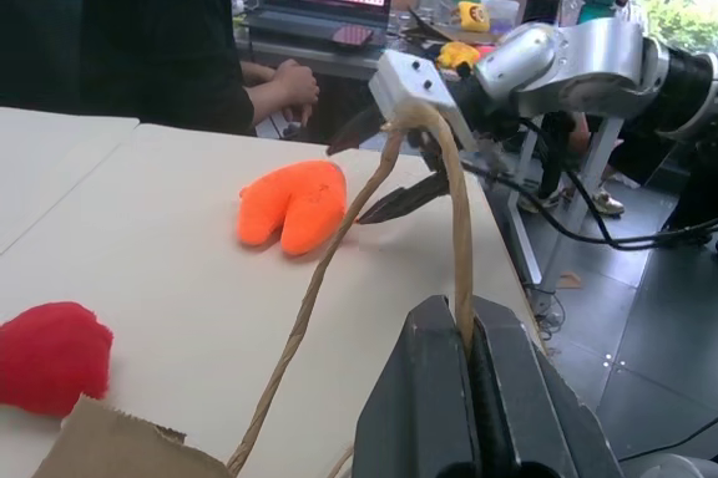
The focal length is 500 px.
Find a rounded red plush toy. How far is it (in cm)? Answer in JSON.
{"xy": [54, 346], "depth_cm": 26.0}
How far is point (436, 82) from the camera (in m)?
0.333
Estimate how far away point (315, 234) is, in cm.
42.1
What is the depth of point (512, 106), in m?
0.363
